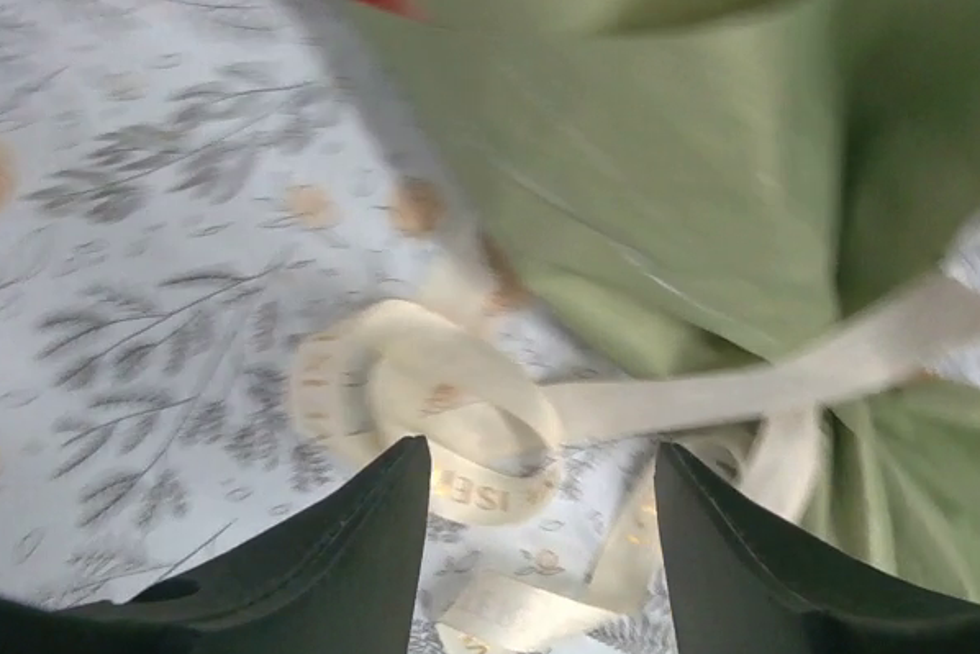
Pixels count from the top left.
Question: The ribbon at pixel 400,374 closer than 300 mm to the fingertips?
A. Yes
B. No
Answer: A.

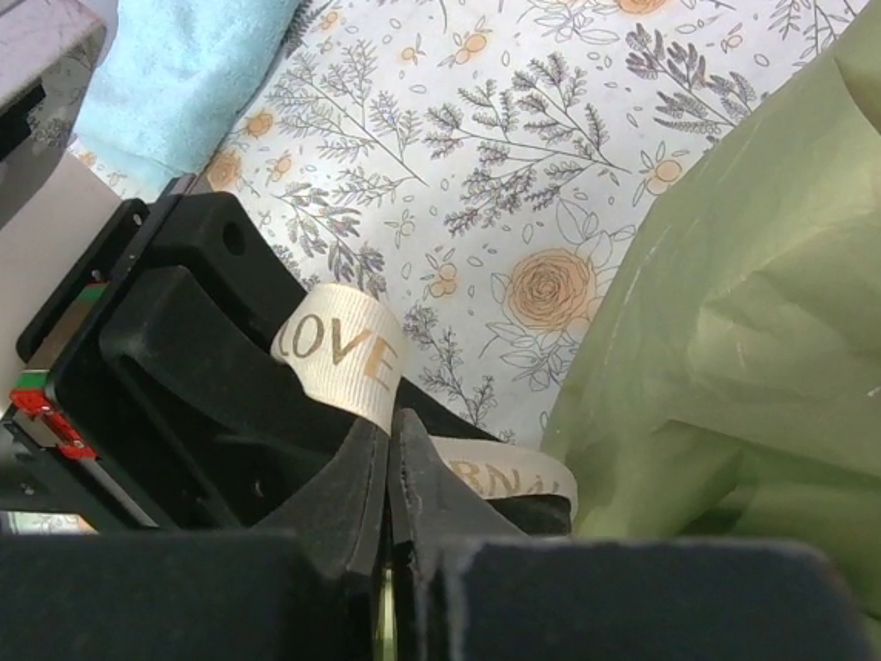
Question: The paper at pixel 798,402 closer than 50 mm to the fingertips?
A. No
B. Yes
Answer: A.

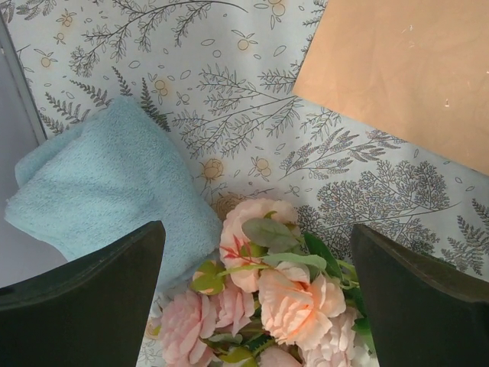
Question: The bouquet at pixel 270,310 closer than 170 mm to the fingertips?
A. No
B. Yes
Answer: B.

